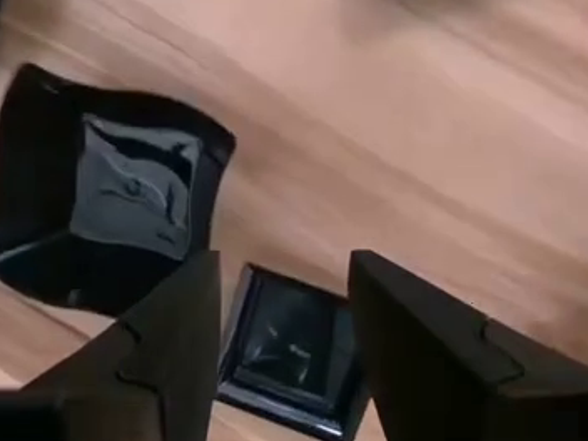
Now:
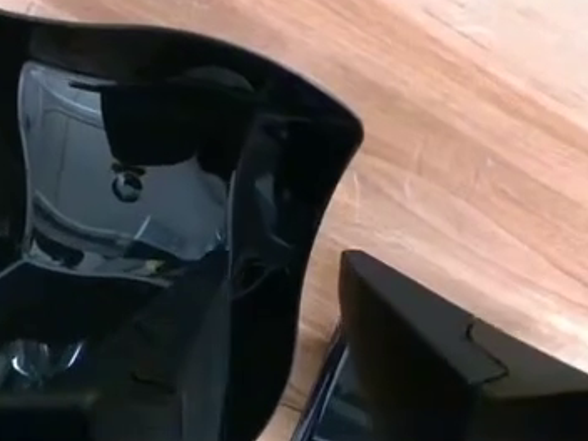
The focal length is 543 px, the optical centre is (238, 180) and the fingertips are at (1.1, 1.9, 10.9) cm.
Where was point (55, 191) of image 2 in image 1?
[94, 189]
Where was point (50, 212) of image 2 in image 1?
[88, 202]
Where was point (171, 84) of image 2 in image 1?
[152, 124]
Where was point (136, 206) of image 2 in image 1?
[135, 192]
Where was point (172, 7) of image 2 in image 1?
[154, 82]
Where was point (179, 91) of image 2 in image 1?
[154, 123]
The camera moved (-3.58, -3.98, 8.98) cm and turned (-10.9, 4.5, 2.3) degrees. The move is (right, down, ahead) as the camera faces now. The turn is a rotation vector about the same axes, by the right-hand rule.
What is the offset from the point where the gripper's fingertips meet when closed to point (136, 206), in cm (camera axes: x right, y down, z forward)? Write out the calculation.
In image 1: (135, 192)
Lens distortion: small
Corrected for the turn = (135, 192) rotated by (10.9, -4.5, -2.3) degrees = (87, 92)
Parallax in y = 92 - 206 = -114 px
Pixels from centre = 92 - 180 = -88 px
Depth = (focal length × move down - pixels from centre × move ahead) / parallax = (543 × (-3.98) - (-88) × 8.98) / (-114) = (-2161.14 - (-790.24)) / (-114) = -1370.9 / (-114) = 12.0 cm
Right of the camera = (x - centre x) × depth / focal length = (136 - 238) × 12.0 / 543 = -2.3 cm
Down from the camera = (y - centre y) × depth / focal length = (206 - 180) × 12.0 / 543 = 0.6 cm
Offset = (right, down, depth) - fingertips = (-2.3, 0.6, 12.0) - (1.1, 1.9, 10.9) = (-3.4, -1.3, 1.1) cm
Would the fingertips close on that exact spot? maybe
